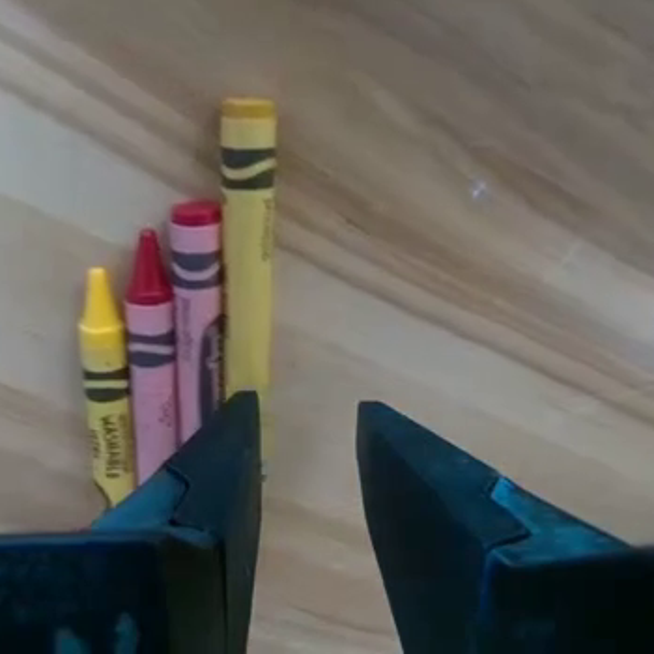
Suppose the pink crayon @ (195, 217) gets flicked horizontally so it crosses the whole picture before leaving. Does it go right or left? right
Placing a thin print of this photo face up on a lightbox and looking down, which side would the pink crayon @ (195, 217) appear on: right or left? left
